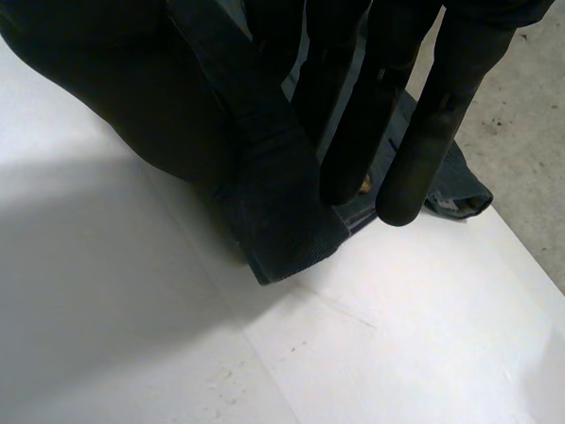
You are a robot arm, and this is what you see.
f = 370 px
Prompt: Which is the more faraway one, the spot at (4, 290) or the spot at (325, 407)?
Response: That's the spot at (325, 407).

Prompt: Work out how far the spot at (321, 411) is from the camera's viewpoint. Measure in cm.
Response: 14.0 centimetres.

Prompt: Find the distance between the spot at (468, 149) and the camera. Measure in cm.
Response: 58.3 centimetres.

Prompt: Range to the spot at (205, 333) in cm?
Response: That's 12.9 centimetres.

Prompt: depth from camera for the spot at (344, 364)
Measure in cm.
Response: I'd estimate 16.2 centimetres.

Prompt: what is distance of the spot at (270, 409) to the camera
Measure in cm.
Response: Roughly 12.7 centimetres.

